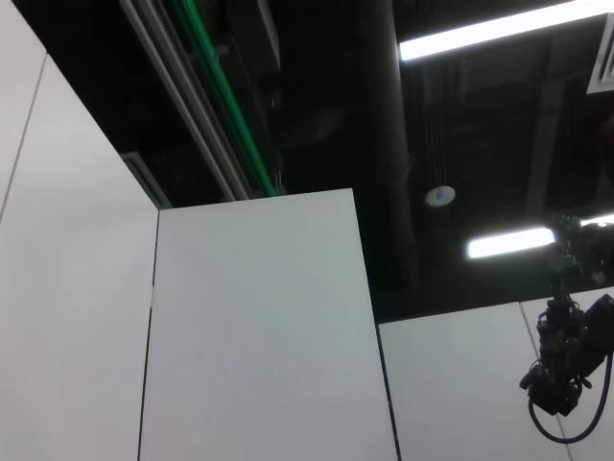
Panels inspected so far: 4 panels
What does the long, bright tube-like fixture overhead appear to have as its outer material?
Translucent plastic or glass
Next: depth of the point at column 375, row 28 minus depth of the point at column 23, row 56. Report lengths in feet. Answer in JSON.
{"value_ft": 5.1}
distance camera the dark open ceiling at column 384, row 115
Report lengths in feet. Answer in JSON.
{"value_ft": 8.7}
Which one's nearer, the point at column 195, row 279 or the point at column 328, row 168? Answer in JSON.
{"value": "point at column 195, row 279"}
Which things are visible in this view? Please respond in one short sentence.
White wall panels, a dark ceiling with pipes and lit light fixtures, and a dark mechanical device with a cable are visible.
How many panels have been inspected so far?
4 panels
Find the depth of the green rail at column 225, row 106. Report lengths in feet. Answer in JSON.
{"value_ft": 7.5}
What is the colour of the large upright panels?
White
